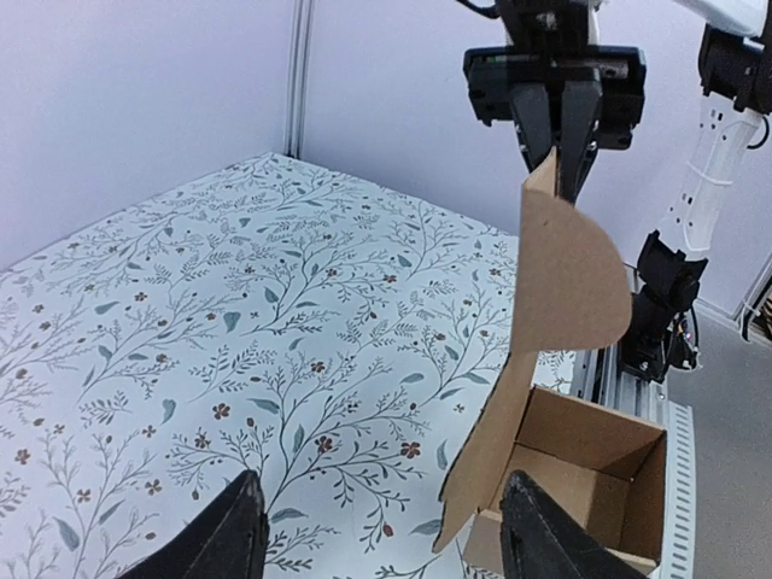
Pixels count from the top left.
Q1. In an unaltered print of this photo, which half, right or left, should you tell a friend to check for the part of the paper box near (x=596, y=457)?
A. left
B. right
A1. B. right

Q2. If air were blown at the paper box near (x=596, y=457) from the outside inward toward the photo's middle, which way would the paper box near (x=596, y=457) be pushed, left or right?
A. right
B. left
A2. B. left

